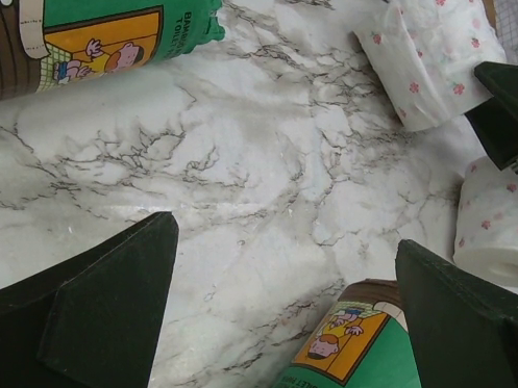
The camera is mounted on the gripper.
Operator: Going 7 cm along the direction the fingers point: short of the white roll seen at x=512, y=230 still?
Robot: Yes
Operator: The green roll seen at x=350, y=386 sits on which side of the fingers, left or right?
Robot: right
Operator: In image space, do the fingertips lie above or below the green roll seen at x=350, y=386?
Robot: Above
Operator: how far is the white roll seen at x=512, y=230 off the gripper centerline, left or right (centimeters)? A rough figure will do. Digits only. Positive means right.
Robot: +21
